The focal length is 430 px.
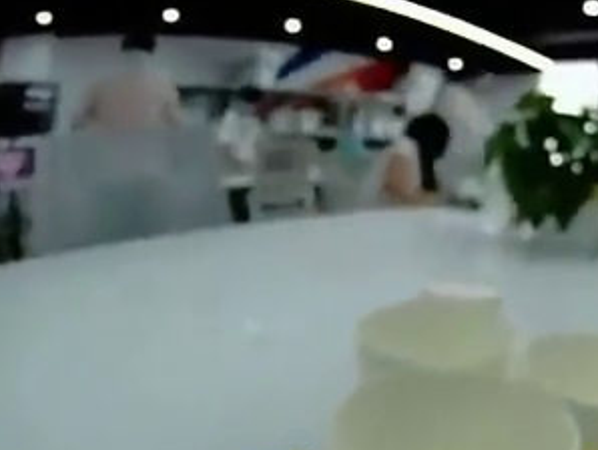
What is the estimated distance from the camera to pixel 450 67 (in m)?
6.253

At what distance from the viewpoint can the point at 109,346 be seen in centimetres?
37.2

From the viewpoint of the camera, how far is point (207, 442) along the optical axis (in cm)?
23.1

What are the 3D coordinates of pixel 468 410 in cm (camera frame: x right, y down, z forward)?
(4.7, 5.3, 10.8)

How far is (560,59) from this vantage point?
4908mm

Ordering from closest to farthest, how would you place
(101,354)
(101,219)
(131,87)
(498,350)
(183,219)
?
(498,350), (101,354), (101,219), (183,219), (131,87)

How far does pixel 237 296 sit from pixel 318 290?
0.098 m

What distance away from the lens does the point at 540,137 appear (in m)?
0.624

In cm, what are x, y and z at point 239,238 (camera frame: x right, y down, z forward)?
(-12.1, 2.4, 86.6)

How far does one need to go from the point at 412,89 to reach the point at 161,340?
252.79 inches

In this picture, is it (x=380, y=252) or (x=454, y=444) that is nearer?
(x=454, y=444)

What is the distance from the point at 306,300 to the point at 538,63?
241.74 inches

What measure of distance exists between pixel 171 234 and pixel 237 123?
4295 millimetres

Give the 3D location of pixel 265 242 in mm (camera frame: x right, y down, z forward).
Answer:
(-64, 32, 828)

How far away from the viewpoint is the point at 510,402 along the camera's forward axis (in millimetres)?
105

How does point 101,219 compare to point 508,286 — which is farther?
point 101,219

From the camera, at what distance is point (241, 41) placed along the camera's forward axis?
5.231m

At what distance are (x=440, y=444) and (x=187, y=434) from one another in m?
0.191

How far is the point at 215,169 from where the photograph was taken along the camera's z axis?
1.007 m

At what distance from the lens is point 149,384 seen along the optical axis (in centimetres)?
30.3

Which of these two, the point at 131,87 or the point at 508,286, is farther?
the point at 131,87

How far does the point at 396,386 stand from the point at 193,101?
210.04 inches

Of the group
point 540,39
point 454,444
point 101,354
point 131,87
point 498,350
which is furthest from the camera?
point 540,39
